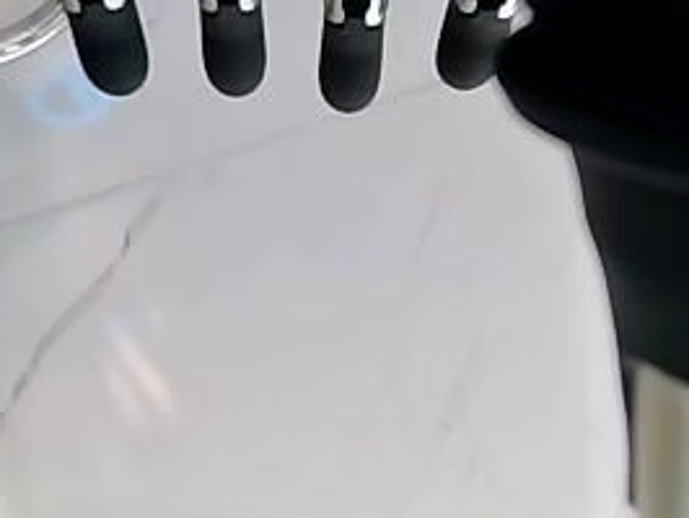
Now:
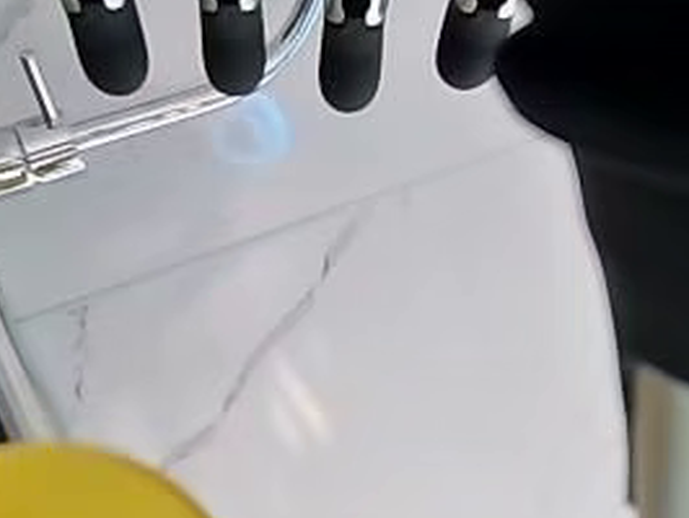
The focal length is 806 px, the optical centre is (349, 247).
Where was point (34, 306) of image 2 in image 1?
out of view
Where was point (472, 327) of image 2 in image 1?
[286, 300]
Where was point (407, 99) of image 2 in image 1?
hidden
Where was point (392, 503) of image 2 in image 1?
[203, 481]
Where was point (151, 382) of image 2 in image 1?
out of view
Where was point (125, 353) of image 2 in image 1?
out of view
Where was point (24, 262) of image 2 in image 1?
out of view
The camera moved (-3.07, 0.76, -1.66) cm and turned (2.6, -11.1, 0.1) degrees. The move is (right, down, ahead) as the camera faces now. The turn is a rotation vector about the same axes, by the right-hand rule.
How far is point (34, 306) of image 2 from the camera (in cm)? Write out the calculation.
In image 1: out of view, so can't triangulate
Depth by eye ≈ 65.2 cm
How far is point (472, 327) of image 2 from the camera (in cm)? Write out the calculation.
In image 1: (286, 300)
Lens distortion: small
Without the rotation = (286, 300) rotated by (-2.6, 11.1, -0.1) degrees = (443, 337)
Parallax in x = 443 − 472 = -29 px
Pixels from centre = 443 − 349 = 94 px
Depth = (focal length × move right − pixels from centre × move ahead) ÷ parallax = (806 × (-3.07) − 94 × (-1.66)) ÷ (-29) = (-2474.42 − (-156.04)) ÷ (-29) = -2318.38 ÷ (-29) = 79.9 cm
